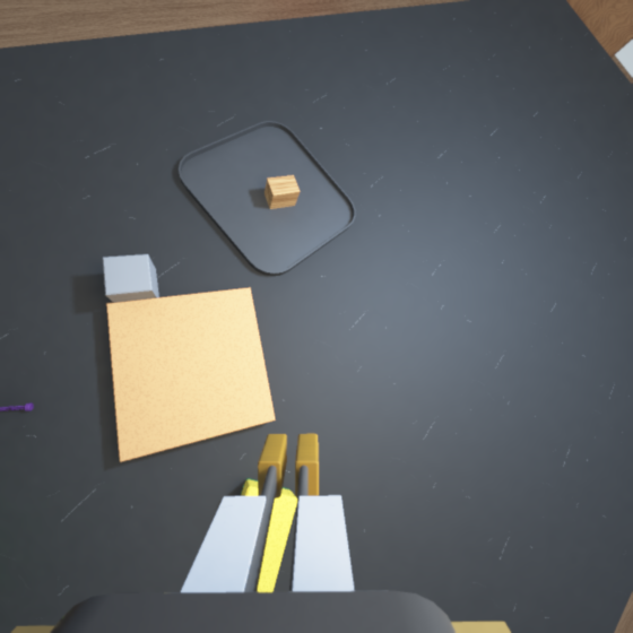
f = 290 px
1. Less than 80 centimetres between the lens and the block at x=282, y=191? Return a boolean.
true
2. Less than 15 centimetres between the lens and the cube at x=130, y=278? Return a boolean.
false
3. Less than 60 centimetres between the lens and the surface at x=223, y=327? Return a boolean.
true
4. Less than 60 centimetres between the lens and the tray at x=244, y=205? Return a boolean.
true
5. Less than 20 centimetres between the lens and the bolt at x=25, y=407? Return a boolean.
false
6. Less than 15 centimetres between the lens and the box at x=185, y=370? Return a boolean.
false
